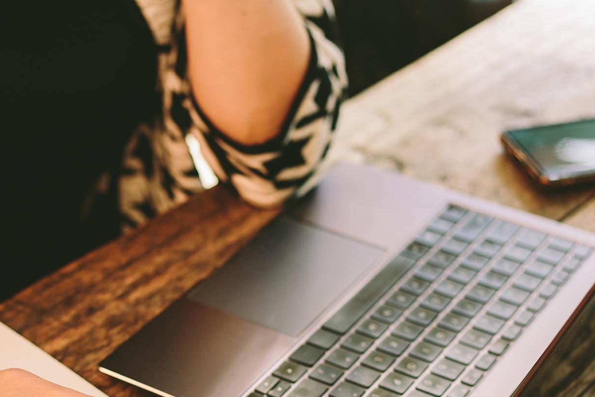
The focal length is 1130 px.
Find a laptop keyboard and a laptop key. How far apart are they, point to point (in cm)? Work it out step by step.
Laptop keyboard: pixel (415, 338), depth ≈ 71.4 cm
Laptop key: pixel (368, 296), depth ≈ 75.3 cm
Gap across the image ≈ 3.6 cm
Depth gap = 75.3 − 71.4 = 3.9 cm
Straight-line distance = √(gap across the image² + depth gap²) = √(3.6² + 3.9²) = 5.3 cm
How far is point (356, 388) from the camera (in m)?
0.673
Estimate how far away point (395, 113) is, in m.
0.999
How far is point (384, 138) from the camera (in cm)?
96.4
